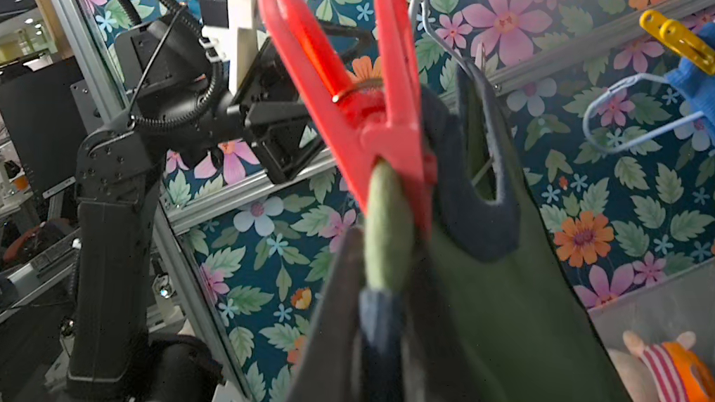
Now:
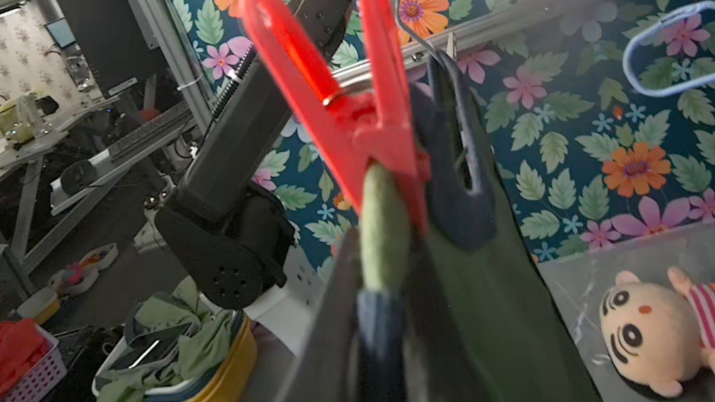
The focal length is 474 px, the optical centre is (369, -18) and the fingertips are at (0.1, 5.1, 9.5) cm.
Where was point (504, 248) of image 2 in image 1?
[530, 262]
